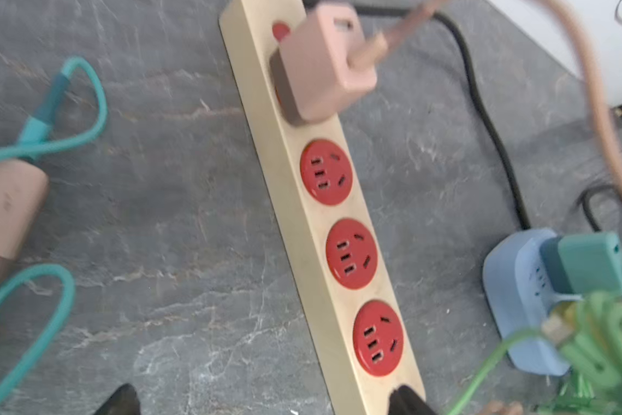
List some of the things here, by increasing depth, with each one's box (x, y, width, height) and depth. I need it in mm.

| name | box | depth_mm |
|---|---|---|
| pink charger | [271, 2, 106, 123] | 174 |
| blue power strip | [483, 229, 97, 147] | 282 |

